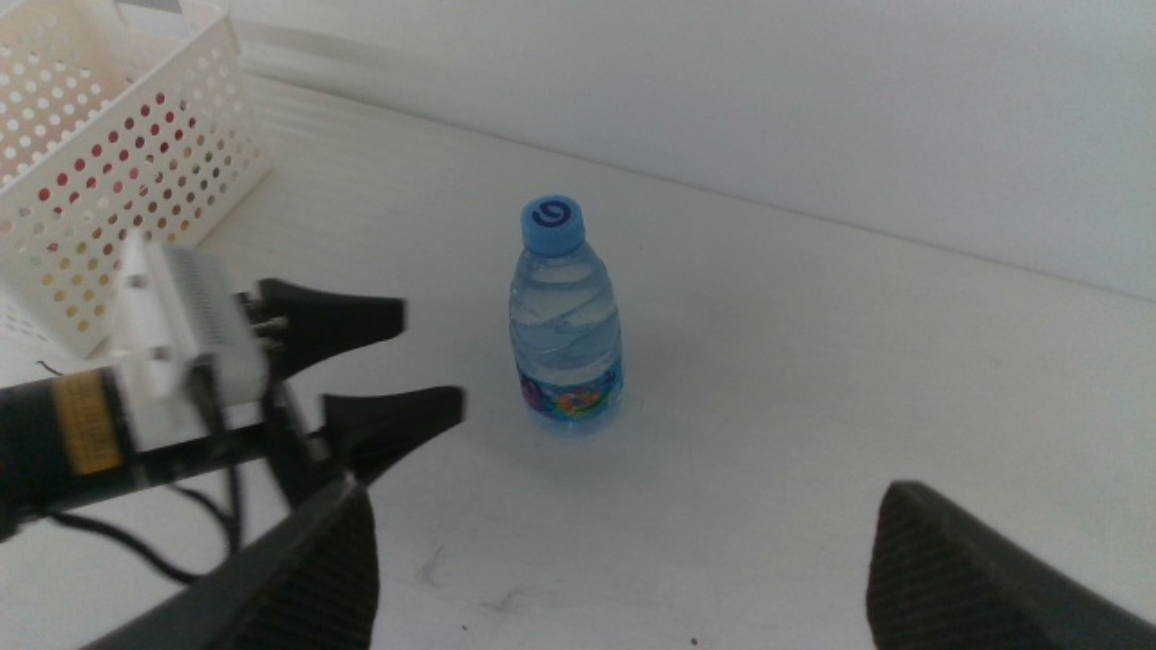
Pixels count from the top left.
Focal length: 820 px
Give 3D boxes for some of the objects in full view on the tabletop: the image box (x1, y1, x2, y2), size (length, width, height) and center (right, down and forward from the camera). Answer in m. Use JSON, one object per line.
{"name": "clear plastic water bottle", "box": [509, 195, 623, 435], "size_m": [0.058, 0.031, 0.178], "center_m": [-0.006, 0.009, 0.462]}

